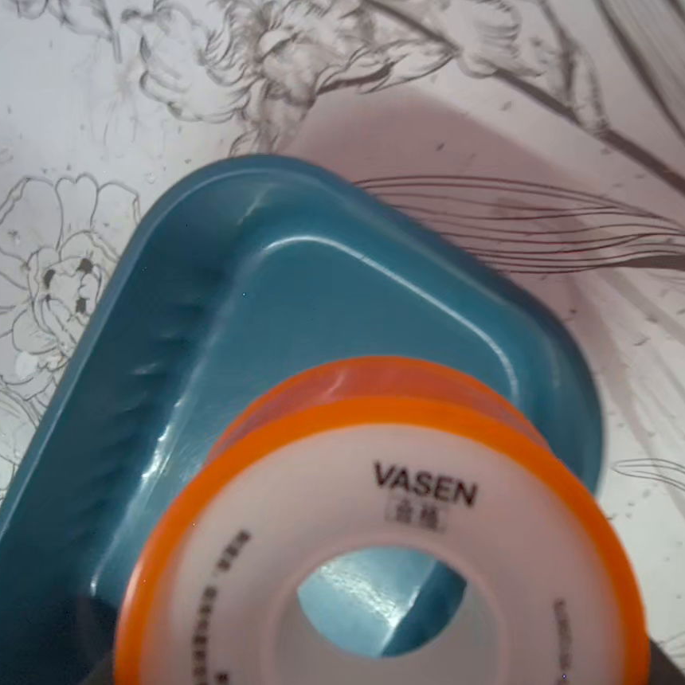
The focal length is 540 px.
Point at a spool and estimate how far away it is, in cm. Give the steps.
Position in the image: (382, 451)
Edge pixels: (130, 586), (635, 586)
Size in the image = 635 − 130 = 505 px
True size ≈ 6.7 cm
Depth = focal length × true size ÷ size in the image = 540 × 6.7 ÷ 505 = 7.2 cm
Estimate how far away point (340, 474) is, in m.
0.069
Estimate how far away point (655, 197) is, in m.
0.216
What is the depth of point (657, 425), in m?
0.220
